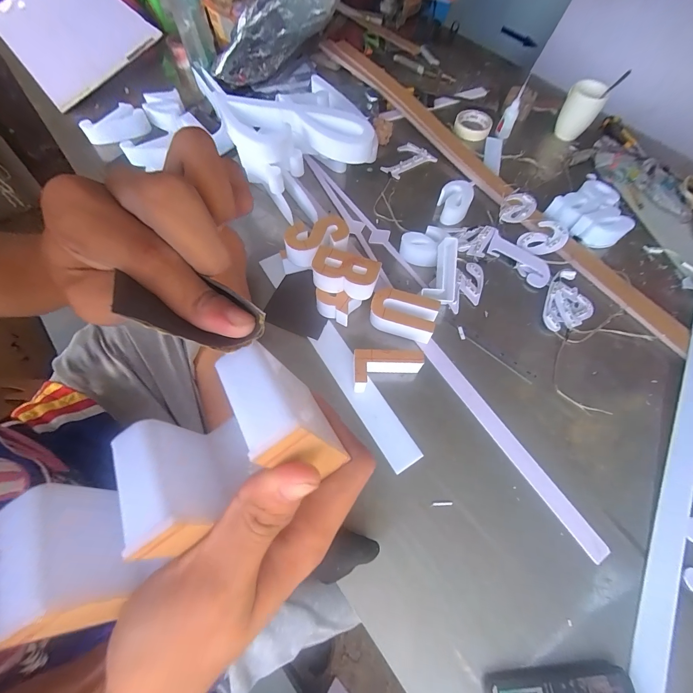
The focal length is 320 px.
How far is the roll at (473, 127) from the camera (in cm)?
82.2
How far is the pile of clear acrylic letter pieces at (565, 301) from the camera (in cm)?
59.1
